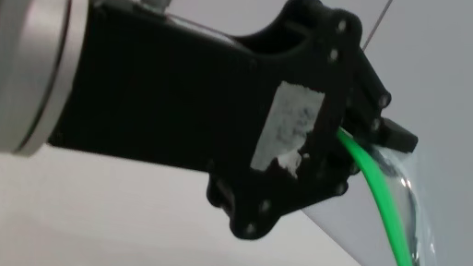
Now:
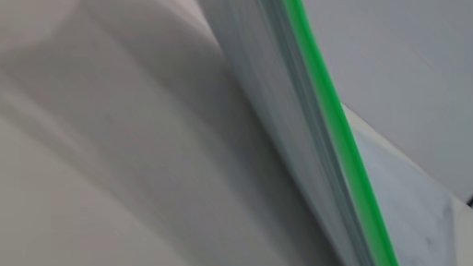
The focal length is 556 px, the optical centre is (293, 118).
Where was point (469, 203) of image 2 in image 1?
out of view
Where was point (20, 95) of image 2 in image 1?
out of view
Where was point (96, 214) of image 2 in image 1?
out of view
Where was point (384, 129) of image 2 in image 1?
out of view
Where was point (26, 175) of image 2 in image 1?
out of view
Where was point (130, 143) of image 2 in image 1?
out of view
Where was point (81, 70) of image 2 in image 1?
out of view
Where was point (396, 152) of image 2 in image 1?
out of view
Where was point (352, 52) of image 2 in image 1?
out of view
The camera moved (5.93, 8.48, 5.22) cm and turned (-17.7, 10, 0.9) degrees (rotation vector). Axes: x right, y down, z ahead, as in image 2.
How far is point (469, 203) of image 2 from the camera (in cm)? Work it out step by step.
Match in image 1: out of view, so can't triangulate
Depth ≈ 42.7 cm
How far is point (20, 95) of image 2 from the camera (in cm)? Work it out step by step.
Match in image 1: out of view, so can't triangulate
Depth ≈ 24.3 cm
